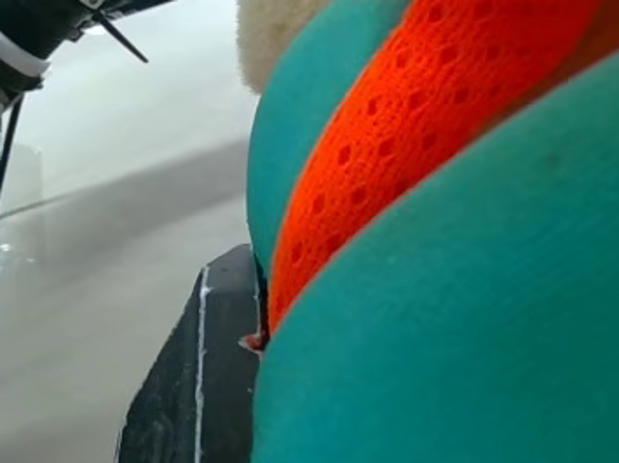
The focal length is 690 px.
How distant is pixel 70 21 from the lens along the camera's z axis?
13.85 inches

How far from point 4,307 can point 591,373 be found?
39.5 cm

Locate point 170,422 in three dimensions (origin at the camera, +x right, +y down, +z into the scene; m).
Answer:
(-0.014, 0.018, 0.066)

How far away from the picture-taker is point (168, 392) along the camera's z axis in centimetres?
6.9

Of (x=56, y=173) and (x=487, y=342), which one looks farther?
(x=56, y=173)

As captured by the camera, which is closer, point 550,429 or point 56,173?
point 550,429

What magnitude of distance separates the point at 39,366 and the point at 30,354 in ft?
0.039

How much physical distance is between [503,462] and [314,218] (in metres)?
0.025

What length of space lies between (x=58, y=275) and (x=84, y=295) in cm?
2.9

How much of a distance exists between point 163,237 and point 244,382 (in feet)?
1.160

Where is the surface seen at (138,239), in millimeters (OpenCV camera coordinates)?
(-105, 5, 414)

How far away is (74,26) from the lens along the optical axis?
358mm

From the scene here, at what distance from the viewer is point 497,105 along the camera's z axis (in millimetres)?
64

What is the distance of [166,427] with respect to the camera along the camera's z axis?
6.7 cm

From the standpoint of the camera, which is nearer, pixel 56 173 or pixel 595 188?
pixel 595 188

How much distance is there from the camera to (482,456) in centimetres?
5.4

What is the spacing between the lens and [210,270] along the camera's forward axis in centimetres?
8.2

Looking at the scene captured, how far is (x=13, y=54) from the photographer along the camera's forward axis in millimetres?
346

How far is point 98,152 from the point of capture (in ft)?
1.630

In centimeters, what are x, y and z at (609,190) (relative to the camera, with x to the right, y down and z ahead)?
(2.1, -0.3, 5.2)
